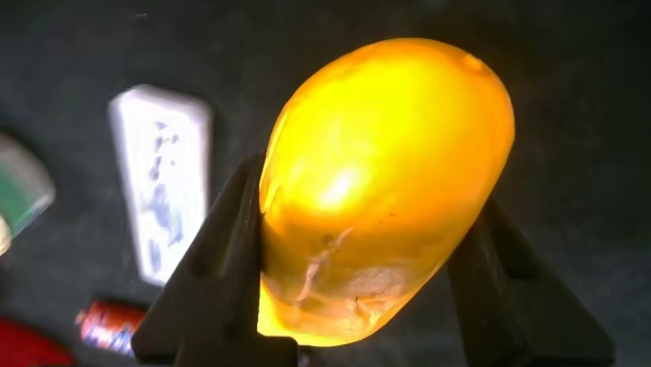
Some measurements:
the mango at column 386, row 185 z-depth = 79 mm
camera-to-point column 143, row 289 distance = 245 mm
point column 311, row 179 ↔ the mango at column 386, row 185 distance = 18 mm
